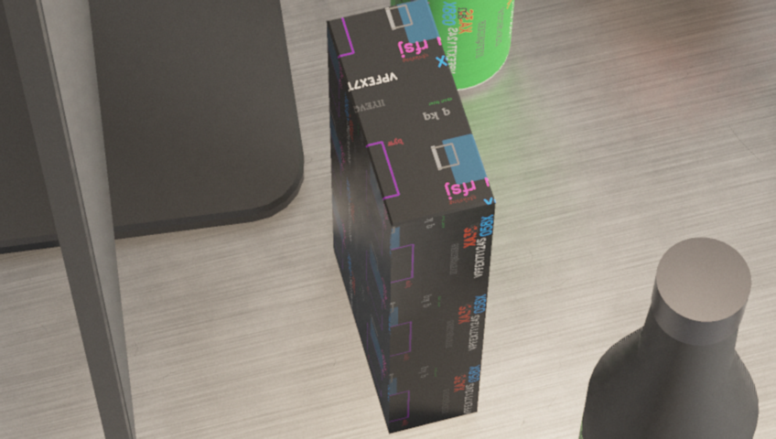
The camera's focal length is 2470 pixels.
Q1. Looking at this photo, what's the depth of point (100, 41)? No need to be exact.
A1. ~108cm

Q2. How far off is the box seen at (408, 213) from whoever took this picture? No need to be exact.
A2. ~85cm

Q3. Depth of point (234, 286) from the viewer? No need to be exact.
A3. ~103cm

